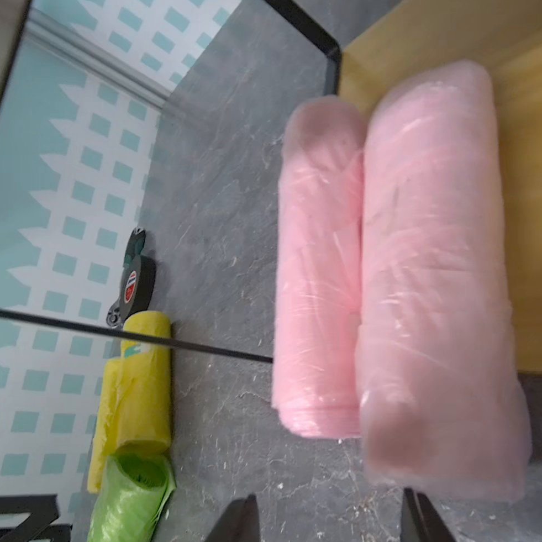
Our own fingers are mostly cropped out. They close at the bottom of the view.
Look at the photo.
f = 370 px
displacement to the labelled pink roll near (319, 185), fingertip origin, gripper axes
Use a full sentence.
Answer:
The end effector reaches the labelled pink roll near (319, 185) with its fingertips after moving 0.4 cm left, 6.3 cm up and 10.6 cm forward.
